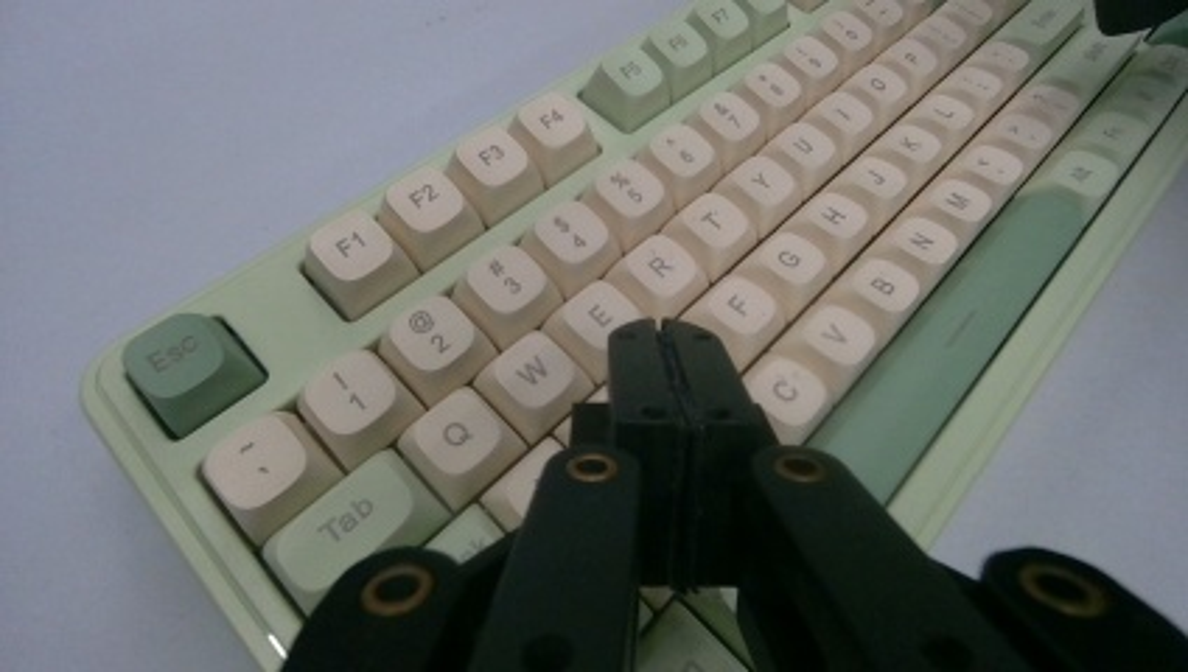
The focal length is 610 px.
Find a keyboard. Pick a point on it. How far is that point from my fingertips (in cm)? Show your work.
Where the fingertips would meet: pixel (646, 377), depth ≈ 11.4 cm
Keyboard: pixel (847, 177), depth ≈ 15.5 cm
Forward = object depth - fingertip depth = 15.5 - 11.4 = 4.1 cm
Right of the fingertips ≈ 5.5 cm
Down from the fingertips ≈ -4.8 cm
Straight-line distance = sqrt(forward^2 + right^2 + down^2) = sqrt(4.1^2 + 5.5^2 + (-4.8)^2) = 8.4 cm
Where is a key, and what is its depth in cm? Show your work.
Location: (270, 469)
Edge pixels: (236, 432), (299, 511)
Size in pixels = sqrt((299 - 236)^2 + (511 - 432)^2) = 101 px
True size ≈ 1.8 cm
Distance from the camera = focal length * true size / size in pixels = 610 * 1.8 / 101 = 10.9 cm
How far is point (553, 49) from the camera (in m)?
0.226
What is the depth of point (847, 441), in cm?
11.9
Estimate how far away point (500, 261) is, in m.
0.129
